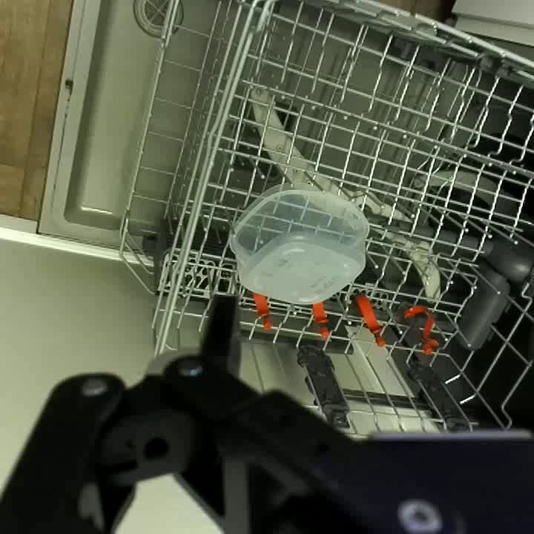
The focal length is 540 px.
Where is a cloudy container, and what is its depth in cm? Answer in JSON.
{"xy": [298, 245], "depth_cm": 62.5}
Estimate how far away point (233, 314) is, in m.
0.142
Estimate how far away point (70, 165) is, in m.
1.045
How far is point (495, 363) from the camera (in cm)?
88.2
